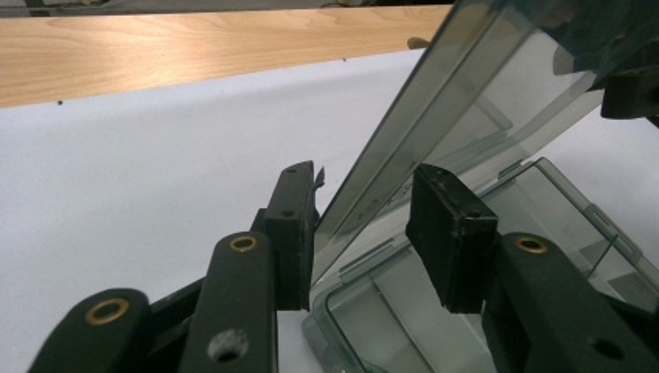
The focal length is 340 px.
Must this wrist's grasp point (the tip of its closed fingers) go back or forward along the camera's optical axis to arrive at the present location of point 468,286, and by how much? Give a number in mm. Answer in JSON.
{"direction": "back", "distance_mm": 34}

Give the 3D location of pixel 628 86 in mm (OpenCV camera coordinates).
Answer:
(145, -49, 162)

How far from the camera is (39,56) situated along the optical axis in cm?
21.4

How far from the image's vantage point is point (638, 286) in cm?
20.8

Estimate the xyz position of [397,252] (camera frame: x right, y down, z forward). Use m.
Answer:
(0.032, 0.032, 0.162)

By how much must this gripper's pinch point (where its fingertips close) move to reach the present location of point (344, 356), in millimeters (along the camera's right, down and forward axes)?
(-5, 58, 7)

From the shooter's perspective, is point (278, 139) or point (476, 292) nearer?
point (476, 292)

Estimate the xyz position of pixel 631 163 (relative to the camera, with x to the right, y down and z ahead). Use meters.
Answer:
(0.321, -0.024, 0.355)

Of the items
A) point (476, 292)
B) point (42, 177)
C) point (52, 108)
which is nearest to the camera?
point (476, 292)

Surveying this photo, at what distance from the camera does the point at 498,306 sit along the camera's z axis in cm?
7.2

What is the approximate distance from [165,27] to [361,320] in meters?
0.27

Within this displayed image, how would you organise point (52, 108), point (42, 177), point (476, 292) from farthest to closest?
point (52, 108) > point (42, 177) > point (476, 292)

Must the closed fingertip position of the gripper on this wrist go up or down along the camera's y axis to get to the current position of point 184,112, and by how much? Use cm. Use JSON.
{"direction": "up", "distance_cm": 4.6}

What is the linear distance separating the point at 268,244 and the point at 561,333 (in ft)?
0.18

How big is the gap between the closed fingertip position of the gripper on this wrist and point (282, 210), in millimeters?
38

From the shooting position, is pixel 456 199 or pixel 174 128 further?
pixel 174 128

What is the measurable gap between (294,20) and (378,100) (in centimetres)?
13.6

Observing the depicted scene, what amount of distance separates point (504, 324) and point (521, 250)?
0.053 feet

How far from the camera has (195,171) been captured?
18.3 cm

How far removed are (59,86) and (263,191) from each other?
0.15m

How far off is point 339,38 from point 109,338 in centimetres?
34.6

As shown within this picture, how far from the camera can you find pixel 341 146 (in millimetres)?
230

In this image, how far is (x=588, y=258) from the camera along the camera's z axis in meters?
0.22

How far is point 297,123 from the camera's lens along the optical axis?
0.23 metres

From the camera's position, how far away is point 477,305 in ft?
0.26

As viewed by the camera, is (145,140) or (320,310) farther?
(145,140)

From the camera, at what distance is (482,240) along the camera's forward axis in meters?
0.07
